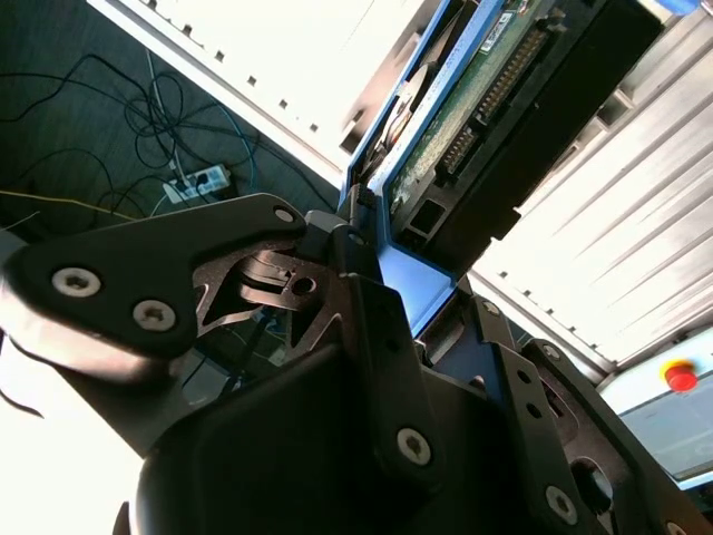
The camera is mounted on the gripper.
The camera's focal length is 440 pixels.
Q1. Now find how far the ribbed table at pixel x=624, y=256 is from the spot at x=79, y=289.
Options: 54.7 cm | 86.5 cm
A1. 54.7 cm

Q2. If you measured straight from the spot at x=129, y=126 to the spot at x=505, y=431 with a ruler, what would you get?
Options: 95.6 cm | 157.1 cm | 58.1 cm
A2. 157.1 cm

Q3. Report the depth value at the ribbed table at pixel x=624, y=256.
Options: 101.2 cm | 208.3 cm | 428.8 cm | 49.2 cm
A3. 49.2 cm

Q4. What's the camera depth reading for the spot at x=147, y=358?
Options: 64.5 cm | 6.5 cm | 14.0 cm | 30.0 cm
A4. 6.5 cm

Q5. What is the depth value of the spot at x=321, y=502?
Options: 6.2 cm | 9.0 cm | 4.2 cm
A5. 6.2 cm

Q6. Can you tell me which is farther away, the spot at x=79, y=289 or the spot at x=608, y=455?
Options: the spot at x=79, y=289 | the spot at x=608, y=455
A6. the spot at x=608, y=455

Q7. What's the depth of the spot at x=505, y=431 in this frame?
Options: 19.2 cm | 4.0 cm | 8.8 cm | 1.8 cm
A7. 8.8 cm

